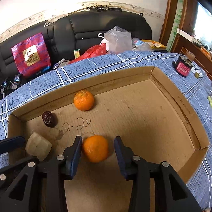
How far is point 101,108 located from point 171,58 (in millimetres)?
352

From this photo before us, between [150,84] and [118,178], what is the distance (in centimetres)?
19.3

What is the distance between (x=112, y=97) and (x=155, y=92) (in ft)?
0.310

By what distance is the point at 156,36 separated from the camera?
3.207 feet

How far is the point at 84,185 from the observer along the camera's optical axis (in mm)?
97

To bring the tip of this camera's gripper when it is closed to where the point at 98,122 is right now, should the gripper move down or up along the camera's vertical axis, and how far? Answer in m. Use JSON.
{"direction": "up", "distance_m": 0.020}

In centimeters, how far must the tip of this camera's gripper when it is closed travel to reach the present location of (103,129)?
2.1

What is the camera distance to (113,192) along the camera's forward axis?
0.311 ft

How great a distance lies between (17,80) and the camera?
0.511 meters

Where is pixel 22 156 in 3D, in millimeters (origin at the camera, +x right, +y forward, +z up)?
(-127, 99, -77)

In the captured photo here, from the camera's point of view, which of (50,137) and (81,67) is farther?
(81,67)

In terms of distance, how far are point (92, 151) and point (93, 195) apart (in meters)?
0.066

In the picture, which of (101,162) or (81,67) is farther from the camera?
(81,67)

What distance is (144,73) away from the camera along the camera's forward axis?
197 mm

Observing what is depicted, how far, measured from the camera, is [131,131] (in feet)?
0.474

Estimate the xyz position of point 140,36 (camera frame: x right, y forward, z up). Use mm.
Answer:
(399, 873, 772)

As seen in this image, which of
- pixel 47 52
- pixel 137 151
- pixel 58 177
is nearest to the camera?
pixel 58 177

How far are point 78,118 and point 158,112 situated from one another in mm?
142

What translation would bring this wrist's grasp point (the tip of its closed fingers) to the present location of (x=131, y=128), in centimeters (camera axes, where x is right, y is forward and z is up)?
(5.0, 2.1, 1.1)

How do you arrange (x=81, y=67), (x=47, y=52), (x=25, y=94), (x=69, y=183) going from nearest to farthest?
(x=69, y=183)
(x=25, y=94)
(x=81, y=67)
(x=47, y=52)

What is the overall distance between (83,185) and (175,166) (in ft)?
0.489

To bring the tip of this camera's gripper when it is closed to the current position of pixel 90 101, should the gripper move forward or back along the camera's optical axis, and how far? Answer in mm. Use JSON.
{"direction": "forward", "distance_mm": 19}

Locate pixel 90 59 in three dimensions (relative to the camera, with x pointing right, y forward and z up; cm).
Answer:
(-3.8, 23.5, 11.9)

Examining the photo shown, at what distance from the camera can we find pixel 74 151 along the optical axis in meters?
0.083

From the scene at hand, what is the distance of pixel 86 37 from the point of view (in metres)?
0.748

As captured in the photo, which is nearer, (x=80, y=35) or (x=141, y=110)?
(x=141, y=110)

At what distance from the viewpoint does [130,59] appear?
235mm
